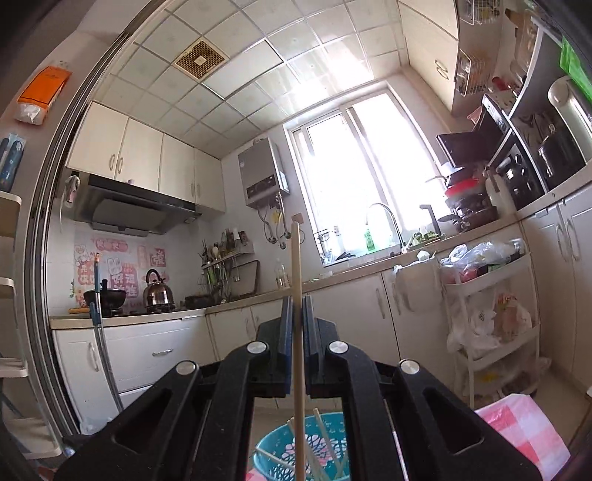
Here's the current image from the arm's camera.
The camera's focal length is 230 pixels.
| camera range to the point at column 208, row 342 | 1.33 m |
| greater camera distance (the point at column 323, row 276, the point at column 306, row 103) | The point at column 306, row 103 |
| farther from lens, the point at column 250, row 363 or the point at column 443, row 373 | The point at column 443, row 373 |
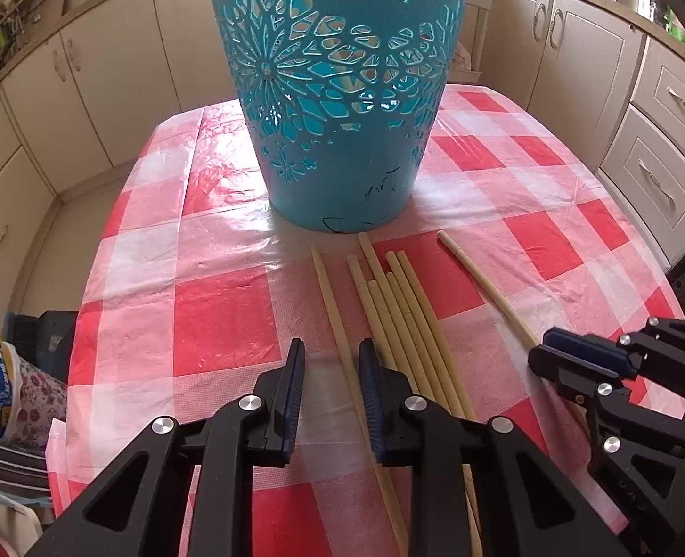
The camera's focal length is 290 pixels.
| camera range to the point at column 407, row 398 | 0.08 m |
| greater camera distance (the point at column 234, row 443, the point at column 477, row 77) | The point at column 477, row 77 |
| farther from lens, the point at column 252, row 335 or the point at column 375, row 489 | The point at column 252, row 335 |
